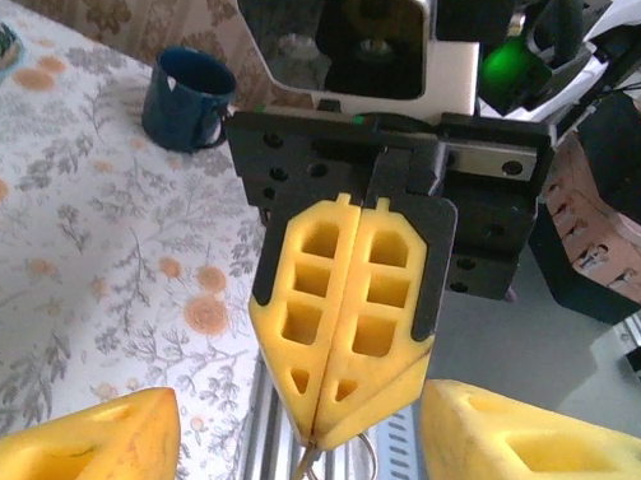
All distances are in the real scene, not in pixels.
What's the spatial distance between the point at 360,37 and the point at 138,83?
558 millimetres
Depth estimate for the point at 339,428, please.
125 millimetres
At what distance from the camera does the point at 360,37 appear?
115 millimetres
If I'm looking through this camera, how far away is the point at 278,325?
133 millimetres
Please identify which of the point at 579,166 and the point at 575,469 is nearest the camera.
the point at 575,469
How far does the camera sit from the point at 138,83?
599 millimetres
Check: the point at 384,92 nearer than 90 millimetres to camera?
no
